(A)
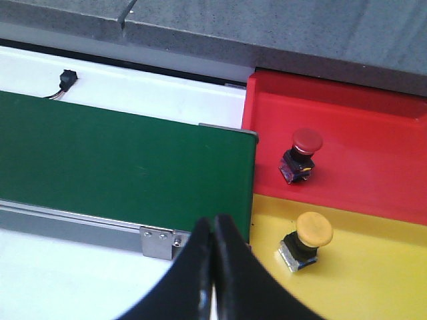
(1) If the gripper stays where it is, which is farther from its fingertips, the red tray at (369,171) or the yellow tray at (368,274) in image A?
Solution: red tray
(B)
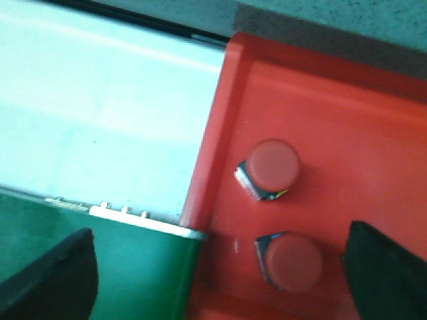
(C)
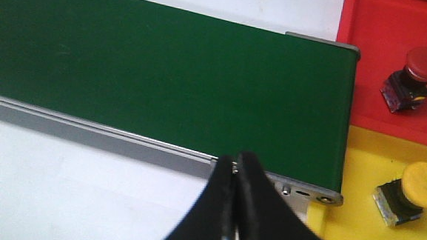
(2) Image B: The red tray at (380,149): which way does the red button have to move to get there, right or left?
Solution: right
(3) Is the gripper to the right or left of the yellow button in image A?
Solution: left
